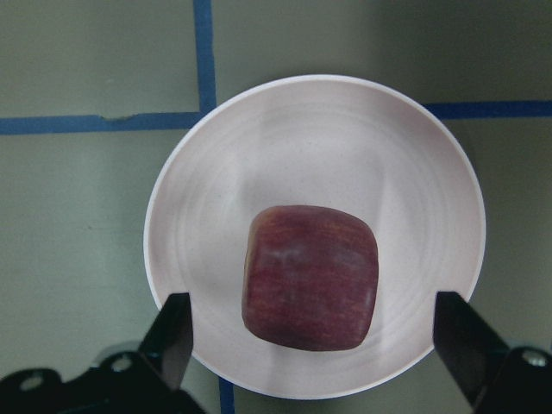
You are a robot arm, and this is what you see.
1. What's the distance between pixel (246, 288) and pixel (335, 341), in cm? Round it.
5cm
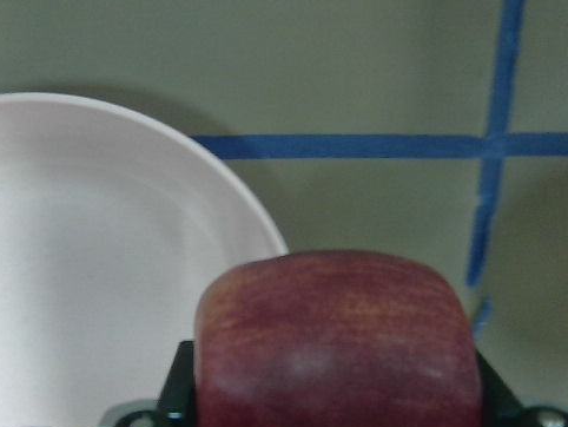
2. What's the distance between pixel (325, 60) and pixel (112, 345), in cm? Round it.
15cm
